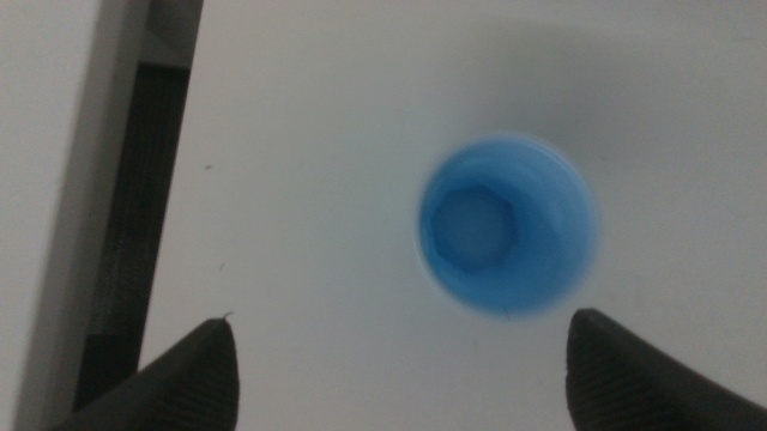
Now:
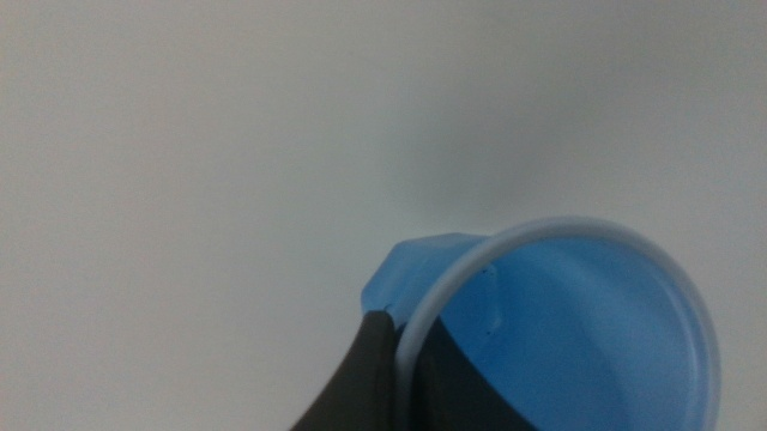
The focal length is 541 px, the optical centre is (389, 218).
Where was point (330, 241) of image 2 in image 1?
[490, 329]
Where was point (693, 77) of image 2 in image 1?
out of view
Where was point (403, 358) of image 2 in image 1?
on the gripper
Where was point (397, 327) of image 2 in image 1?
on the gripper
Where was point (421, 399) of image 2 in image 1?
on the gripper
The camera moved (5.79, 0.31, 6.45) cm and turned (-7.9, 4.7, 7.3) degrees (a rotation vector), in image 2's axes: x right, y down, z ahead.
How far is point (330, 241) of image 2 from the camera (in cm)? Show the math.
In image 1: (490, 329)
Lens distortion: small
With the camera's turn undone = (490, 329) rotated by (7.9, -4.7, -7.3) degrees = (452, 242)
Parallax in x = 452 - 330 = 122 px
Pixels from centre = 452 - 389 = 63 px
Depth = (focal length * move right - pixels from centre * move ahead) / parallax = (541 * 5.79 - 63 * 6.45) / 122 = (3132.39 - 406.35) / 122 = 2726.04 / 122 = 22.3 cm
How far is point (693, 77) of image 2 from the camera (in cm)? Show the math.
In image 1: out of view, so can't triangulate
Depth by eye ≈ 22.9 cm
